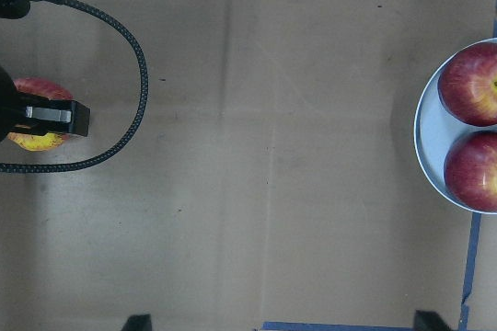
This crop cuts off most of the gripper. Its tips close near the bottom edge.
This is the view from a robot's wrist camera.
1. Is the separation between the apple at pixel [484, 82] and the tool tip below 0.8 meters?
Yes.
